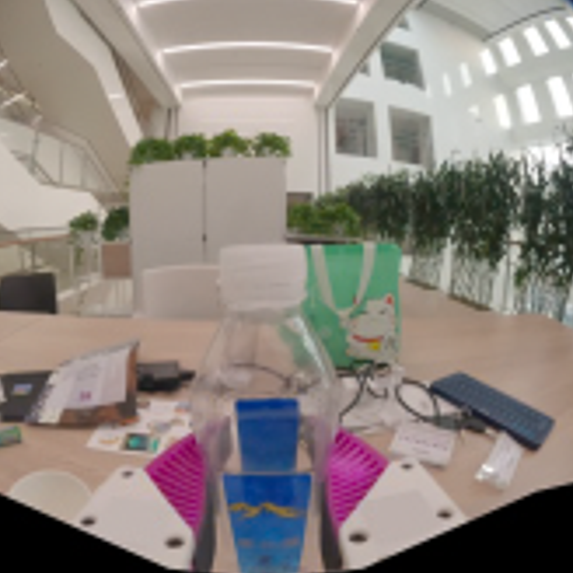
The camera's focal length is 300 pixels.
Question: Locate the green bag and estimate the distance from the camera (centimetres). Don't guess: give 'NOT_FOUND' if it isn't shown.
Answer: (x=358, y=277), 59.2 centimeters

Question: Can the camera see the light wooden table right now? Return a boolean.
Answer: True

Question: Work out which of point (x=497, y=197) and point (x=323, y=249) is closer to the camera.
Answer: Point (x=323, y=249).

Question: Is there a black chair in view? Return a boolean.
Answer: True

